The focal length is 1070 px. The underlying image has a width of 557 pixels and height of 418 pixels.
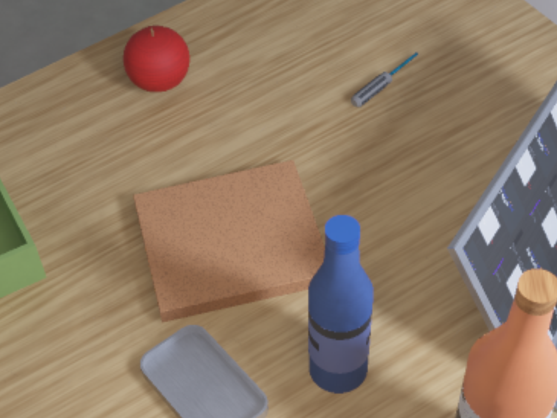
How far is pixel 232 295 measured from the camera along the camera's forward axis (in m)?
1.128

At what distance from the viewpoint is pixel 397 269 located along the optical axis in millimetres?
1169

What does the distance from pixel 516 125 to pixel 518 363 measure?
0.523 meters

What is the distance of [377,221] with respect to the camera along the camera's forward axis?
1211 millimetres

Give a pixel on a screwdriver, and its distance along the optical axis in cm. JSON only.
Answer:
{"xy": [376, 86], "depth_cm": 132.5}

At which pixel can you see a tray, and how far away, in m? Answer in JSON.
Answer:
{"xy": [205, 386], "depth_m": 1.079}

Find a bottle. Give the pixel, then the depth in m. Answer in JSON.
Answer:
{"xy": [339, 311], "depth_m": 0.963}

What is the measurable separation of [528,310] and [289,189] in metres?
0.472

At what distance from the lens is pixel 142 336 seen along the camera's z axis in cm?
112.3

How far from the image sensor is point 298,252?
1.161m

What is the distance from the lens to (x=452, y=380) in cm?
108.0

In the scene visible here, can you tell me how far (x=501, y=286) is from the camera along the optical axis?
101.3cm

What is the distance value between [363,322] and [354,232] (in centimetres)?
11.6

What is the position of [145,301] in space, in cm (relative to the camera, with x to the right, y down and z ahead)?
(-14.4, 10.0, 115.1)

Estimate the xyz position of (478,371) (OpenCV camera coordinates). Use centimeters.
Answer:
(16.0, 13.0, 86.1)

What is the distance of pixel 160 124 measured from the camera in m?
1.319
